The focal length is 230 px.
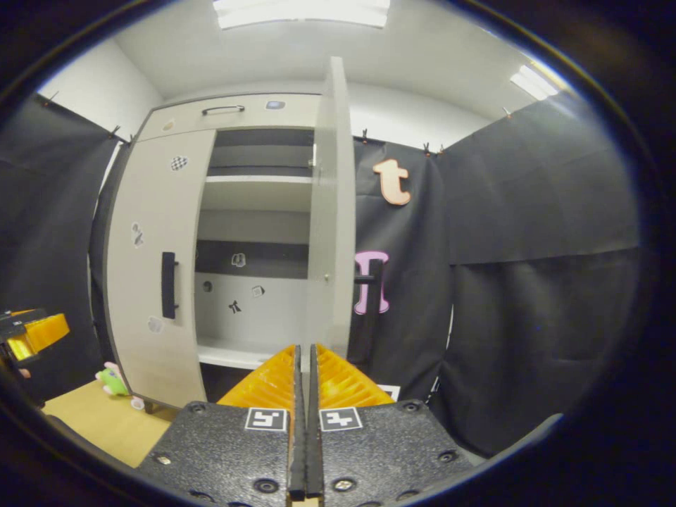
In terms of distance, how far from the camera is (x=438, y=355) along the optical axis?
1.011 meters

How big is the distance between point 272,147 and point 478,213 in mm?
914

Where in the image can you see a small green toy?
(113, 380)

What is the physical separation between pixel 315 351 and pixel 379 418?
87mm

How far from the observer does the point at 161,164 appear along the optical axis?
0.362 metres

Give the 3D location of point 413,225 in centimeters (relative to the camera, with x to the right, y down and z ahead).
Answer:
(36.9, -15.1, 104.4)

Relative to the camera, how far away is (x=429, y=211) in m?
1.069

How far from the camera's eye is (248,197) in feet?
1.708

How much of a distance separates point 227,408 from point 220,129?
0.577 meters

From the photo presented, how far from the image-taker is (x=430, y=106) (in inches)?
48.39

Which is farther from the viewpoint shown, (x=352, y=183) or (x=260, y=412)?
(x=352, y=183)

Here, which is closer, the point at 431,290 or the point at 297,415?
the point at 297,415

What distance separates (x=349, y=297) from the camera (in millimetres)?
165

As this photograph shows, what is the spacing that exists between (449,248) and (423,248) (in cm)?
15.8

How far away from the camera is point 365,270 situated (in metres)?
0.988

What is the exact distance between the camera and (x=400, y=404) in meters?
0.065

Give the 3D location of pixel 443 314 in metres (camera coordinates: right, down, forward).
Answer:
(0.548, 0.338, 1.020)

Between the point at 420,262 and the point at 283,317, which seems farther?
the point at 420,262
